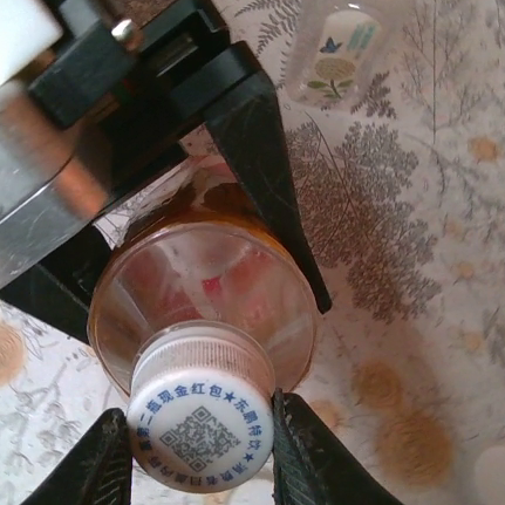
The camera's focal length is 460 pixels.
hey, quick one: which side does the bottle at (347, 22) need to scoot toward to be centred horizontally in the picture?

left

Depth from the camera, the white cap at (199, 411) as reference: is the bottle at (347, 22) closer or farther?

farther

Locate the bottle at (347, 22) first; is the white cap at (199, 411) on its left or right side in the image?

left

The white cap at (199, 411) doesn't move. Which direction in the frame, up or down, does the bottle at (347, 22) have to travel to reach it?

down

